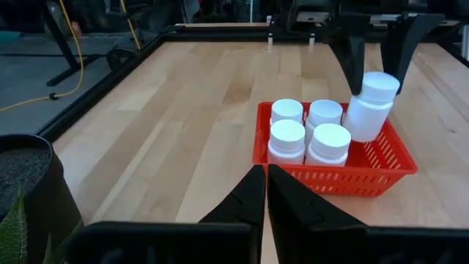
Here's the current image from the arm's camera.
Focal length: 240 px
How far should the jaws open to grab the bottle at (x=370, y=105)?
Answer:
~3.8 centimeters
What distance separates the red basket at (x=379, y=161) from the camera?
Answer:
~26.4 centimeters
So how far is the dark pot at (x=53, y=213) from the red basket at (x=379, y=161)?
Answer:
~32.4 centimeters
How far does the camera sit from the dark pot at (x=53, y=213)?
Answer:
~19.7 centimeters
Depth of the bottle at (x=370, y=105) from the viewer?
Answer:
~23.7 centimeters
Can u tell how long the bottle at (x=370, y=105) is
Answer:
~7.5 centimeters
